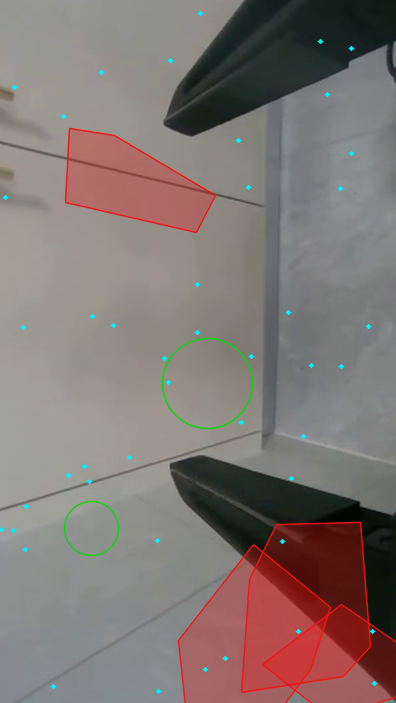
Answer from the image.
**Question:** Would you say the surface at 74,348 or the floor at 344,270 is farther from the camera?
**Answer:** floor at 344,270

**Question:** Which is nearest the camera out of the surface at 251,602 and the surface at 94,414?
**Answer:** surface at 251,602

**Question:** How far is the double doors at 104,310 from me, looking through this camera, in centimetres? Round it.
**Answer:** 48

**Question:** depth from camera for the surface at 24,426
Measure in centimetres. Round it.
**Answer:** 44

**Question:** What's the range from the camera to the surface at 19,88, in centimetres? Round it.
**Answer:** 41

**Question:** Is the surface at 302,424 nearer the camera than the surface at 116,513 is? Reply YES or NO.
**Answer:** NO

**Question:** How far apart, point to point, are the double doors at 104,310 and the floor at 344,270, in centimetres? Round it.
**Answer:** 41

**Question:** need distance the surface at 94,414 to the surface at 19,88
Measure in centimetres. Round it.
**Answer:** 34

